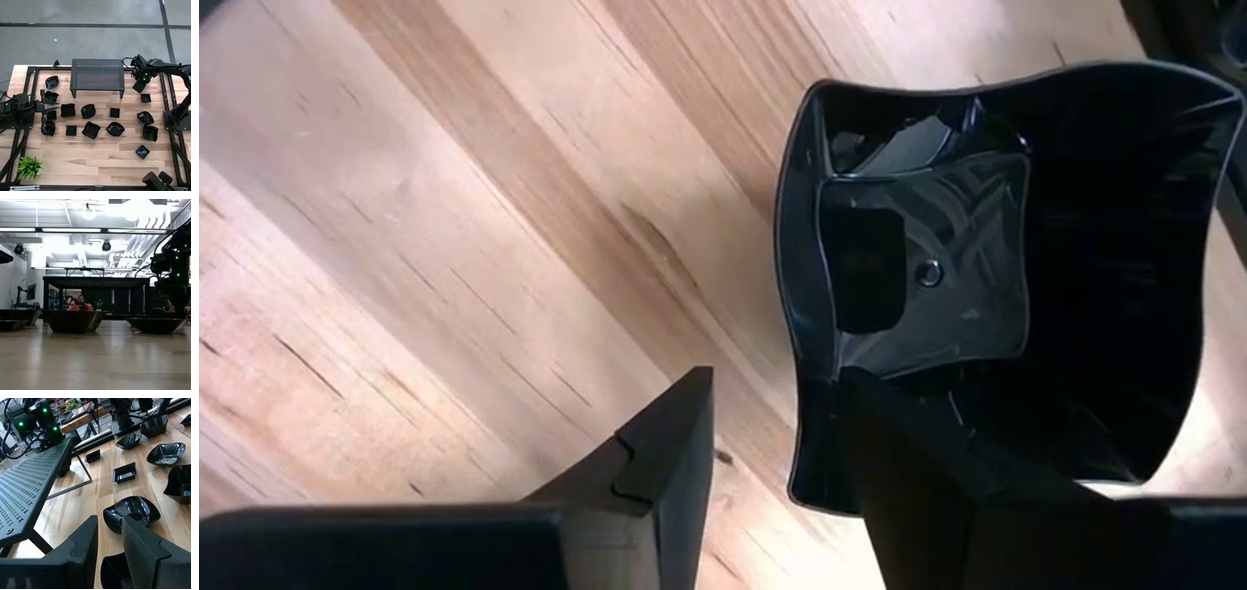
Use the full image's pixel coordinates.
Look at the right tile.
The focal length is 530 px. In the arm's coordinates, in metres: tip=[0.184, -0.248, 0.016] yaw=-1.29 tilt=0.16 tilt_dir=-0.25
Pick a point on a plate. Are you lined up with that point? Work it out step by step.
Plate: at (1000, 269)
Spot straight below the gripper: (763, 343)
Offset right in the picture ~ 0.055 m
Offset up in the picture ~ 0.021 m
Picture right, in the arm's axes = (cos(yaw), sin(yaw)) = (cos(-1.29), sin(-1.29)) = (0.277, -0.961)
Picture up, in the arm's axes = (-sin(yaw), cos(yaw)) = (0.961, 0.277)
Move = offset right * picture right + offset up * picture up = 0.055 * (0.277, -0.961) + 0.021 * (0.961, 0.277) = (0.035, -0.047) m
Target = tip + move = (0.184, -0.248) + (0.035, -0.047) = (0.219, -0.295) m
Distance to move = sqrt(0.035**2 + (-0.047)**2) = 0.059 m
Lined up (within 0.02 m)? 0.059 >= 0.02, so no
